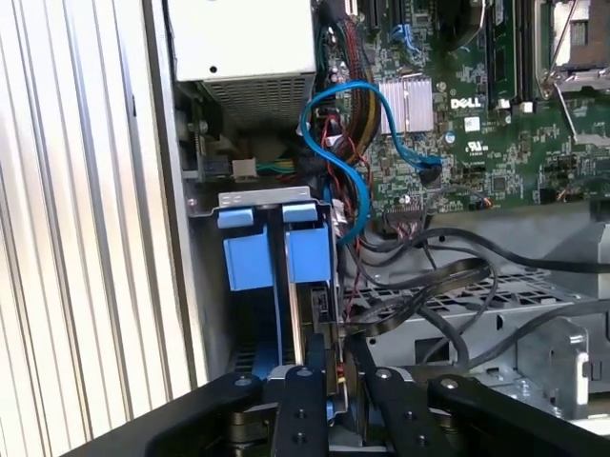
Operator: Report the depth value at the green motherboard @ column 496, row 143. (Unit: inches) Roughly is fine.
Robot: 13
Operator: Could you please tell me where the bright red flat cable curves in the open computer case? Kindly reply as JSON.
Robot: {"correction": "The flat cable is blue, not bright red", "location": "It curves from the area beside the metal power supply box over to the circuit board"}
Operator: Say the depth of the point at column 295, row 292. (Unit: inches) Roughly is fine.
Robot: 8
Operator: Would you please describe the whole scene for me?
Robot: The photo looks down into an open computer case, with a circuit board at the upper right, a metal box at the top and blue plastic parts in a bay below it. Colored wires and black cables run through the case, and a ridged, light-colored surface lies to the left. Black gripper parts reach in from the bottom edge.
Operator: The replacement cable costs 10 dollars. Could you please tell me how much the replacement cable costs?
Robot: 10 dollars
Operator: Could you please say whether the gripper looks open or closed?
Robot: It looks nearly closed.
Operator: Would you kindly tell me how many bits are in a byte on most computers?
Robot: Eight bits
